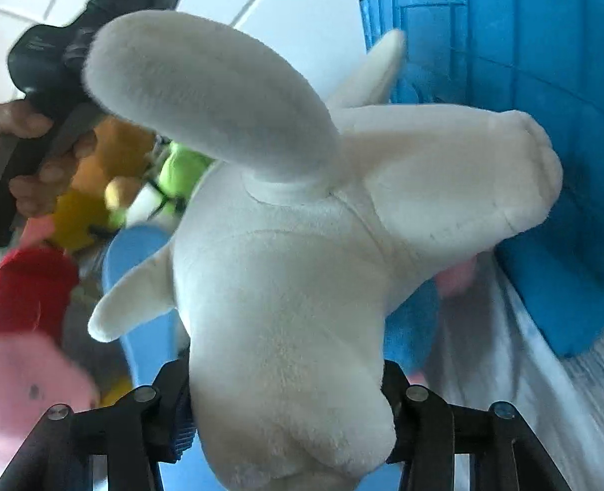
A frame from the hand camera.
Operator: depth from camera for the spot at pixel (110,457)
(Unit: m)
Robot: 0.049
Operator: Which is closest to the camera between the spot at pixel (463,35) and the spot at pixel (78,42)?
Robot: spot at pixel (78,42)
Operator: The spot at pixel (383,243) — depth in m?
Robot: 0.104
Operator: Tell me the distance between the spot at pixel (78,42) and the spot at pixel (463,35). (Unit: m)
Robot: 0.265
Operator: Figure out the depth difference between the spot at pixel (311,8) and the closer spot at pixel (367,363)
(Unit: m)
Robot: 0.440
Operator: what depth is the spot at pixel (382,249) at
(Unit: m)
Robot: 0.105
